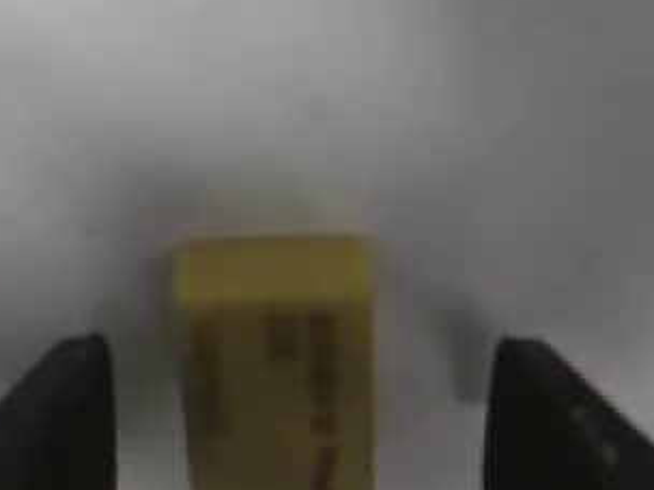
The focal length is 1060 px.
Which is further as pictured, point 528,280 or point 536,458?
point 528,280

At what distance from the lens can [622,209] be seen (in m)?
0.12

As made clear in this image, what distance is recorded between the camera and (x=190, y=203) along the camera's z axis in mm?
118

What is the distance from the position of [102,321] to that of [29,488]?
1.48 inches

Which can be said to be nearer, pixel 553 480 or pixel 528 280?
pixel 553 480

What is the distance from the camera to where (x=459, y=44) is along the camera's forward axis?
112 millimetres

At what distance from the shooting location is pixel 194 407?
11.9 centimetres

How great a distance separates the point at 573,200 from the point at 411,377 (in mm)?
29

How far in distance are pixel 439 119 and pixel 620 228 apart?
2.6 cm

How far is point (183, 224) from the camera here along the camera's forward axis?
12.0 cm

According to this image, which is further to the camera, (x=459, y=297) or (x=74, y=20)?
(x=459, y=297)

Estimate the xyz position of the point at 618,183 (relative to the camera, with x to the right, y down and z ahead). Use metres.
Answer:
(0.033, -0.007, 0.121)

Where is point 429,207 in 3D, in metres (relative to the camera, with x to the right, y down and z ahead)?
(0.012, -0.004, 0.121)

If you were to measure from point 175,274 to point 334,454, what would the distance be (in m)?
0.03

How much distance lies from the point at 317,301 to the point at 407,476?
0.120ft

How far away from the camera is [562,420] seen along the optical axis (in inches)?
3.94

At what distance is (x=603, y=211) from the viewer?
12.3 cm

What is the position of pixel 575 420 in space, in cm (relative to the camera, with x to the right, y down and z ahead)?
(2.2, 1.6, 10.0)

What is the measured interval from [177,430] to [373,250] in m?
0.03

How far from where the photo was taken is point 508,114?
11.6cm

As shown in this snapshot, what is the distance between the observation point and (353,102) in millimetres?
114
